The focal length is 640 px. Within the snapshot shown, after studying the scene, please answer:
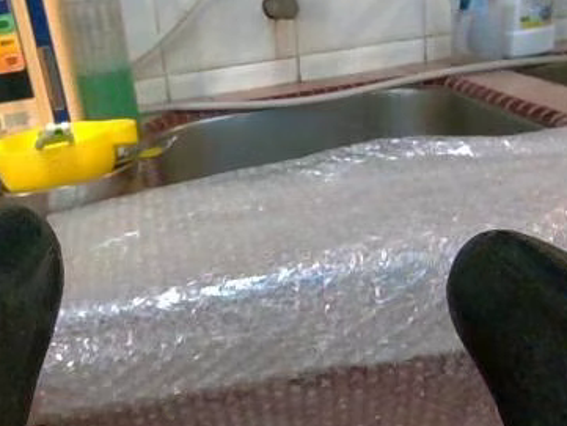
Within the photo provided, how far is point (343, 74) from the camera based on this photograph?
93.6cm

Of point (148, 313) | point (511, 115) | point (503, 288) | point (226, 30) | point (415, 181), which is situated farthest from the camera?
point (226, 30)

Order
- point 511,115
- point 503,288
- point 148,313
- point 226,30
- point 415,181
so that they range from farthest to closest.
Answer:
1. point 226,30
2. point 511,115
3. point 415,181
4. point 148,313
5. point 503,288

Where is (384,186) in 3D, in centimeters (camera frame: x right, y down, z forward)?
(7.0, -1.9, 45.9)

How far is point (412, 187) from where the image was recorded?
1.486 ft

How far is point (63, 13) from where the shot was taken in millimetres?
656

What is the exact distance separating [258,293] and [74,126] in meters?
0.262

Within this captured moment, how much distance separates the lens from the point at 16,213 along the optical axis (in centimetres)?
9.2

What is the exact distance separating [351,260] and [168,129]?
0.484 m

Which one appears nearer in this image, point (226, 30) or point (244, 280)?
point (244, 280)

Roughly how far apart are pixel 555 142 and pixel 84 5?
472 mm

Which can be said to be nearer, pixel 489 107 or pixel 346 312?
pixel 346 312

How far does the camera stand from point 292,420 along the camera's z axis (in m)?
0.405

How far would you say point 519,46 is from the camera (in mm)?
902

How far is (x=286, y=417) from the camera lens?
1.318ft

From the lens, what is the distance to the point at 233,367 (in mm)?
368

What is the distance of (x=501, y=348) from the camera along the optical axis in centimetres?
9.1

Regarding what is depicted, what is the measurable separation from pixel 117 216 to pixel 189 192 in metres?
0.060

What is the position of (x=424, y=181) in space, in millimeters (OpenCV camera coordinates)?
(99, -23, 462)

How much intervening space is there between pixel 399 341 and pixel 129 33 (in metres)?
0.629

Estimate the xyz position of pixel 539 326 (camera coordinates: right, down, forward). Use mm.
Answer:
(32, 14, 83)

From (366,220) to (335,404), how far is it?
0.389ft
